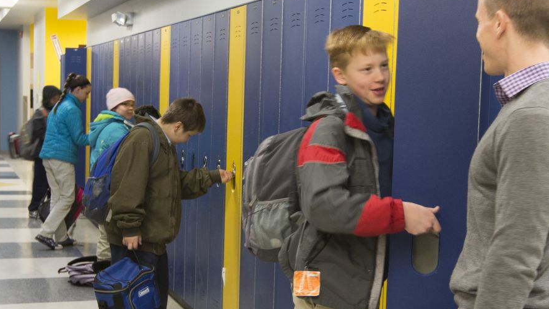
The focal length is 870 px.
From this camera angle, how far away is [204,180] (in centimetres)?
431

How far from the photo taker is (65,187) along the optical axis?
24.6 feet

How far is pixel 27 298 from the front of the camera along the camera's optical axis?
5.90 meters

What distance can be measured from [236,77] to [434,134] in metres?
2.33

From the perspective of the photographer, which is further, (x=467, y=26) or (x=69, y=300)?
(x=69, y=300)

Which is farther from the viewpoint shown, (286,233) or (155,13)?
(155,13)

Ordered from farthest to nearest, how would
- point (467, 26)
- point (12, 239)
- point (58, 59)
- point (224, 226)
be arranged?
1. point (58, 59)
2. point (12, 239)
3. point (224, 226)
4. point (467, 26)

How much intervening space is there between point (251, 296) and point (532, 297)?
111 inches

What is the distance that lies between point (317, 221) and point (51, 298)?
402 centimetres

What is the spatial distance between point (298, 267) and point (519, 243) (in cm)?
98

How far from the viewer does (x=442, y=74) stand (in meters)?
2.35

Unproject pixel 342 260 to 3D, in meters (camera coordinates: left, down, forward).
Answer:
(-0.19, 0.30, 2.42)

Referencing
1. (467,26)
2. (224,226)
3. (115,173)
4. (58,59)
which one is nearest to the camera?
(467,26)

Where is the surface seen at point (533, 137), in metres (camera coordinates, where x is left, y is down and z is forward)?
(-0.48, -0.03, 1.60)

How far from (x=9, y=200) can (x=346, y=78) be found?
959cm

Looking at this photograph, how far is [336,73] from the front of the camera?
2.49 meters

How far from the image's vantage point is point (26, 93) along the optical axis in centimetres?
1950

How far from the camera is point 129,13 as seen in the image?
9.55 metres

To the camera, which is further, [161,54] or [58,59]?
[58,59]

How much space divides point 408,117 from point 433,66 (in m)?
0.15

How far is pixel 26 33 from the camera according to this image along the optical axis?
19.6m

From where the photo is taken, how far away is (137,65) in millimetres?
6785

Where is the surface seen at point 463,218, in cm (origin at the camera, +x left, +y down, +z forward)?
(-52, 18, 237)
